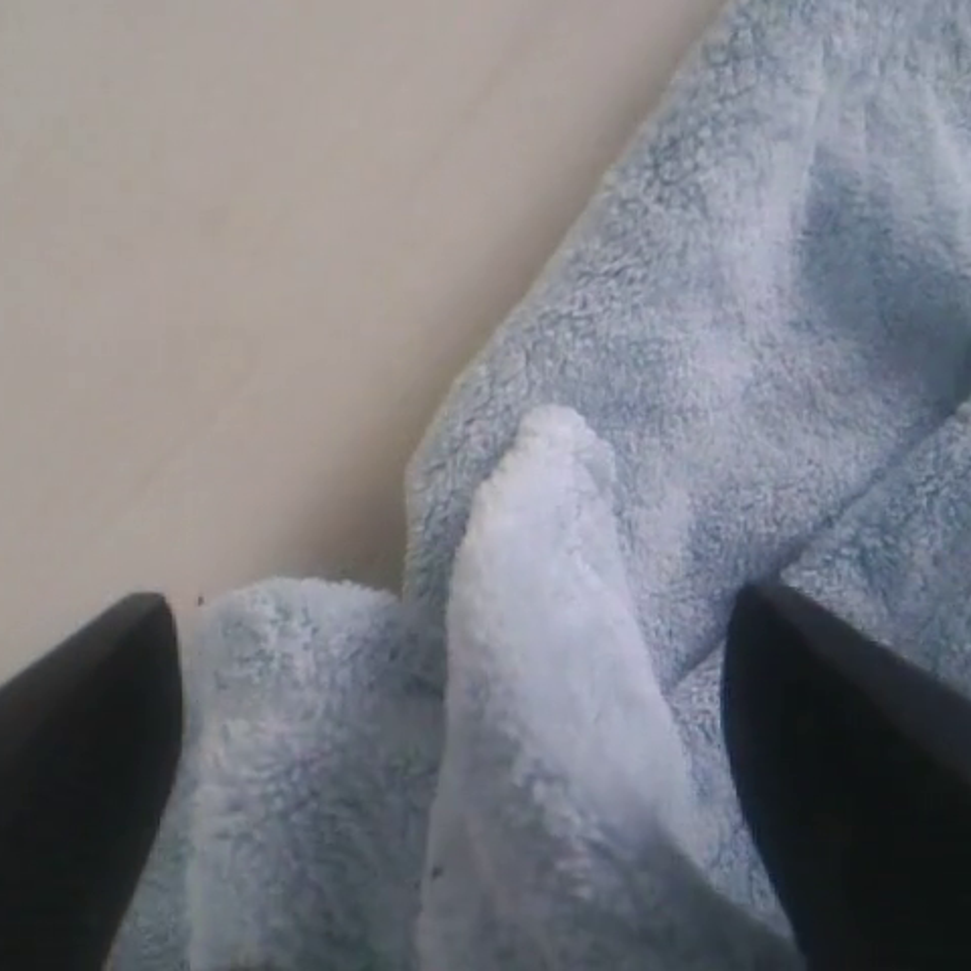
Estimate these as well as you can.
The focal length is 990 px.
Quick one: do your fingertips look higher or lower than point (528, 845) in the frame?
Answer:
higher
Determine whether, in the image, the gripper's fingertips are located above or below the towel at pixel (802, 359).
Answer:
below
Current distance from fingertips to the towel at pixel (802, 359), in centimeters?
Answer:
10.1 centimetres
